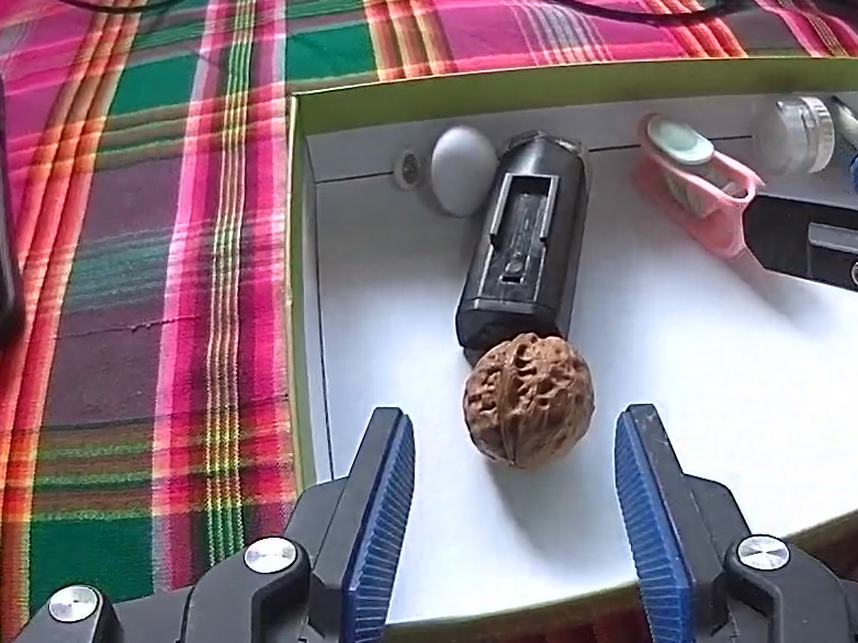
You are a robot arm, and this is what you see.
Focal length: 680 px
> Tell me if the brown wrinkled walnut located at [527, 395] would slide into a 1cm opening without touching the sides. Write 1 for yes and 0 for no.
0
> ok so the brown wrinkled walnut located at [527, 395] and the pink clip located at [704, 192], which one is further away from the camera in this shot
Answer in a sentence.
The pink clip is the more distant one.
